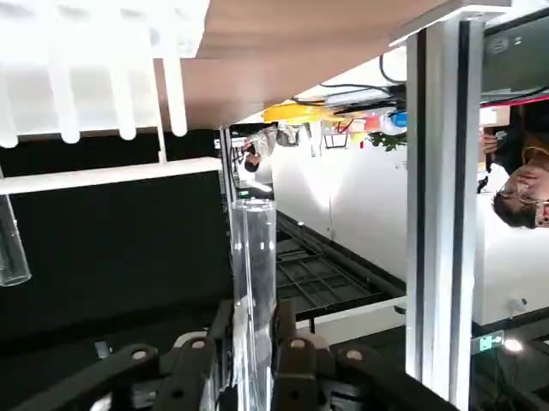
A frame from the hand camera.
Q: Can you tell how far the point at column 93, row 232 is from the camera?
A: 1311 mm
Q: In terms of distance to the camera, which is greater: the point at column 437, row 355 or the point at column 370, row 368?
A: the point at column 437, row 355
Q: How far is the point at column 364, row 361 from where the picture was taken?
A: 98 mm
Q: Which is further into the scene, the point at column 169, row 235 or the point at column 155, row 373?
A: the point at column 169, row 235
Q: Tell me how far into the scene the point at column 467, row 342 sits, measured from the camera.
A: 285 mm
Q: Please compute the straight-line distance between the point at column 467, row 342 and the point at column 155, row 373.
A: 281 mm
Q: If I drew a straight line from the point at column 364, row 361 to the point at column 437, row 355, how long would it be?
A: 230 mm
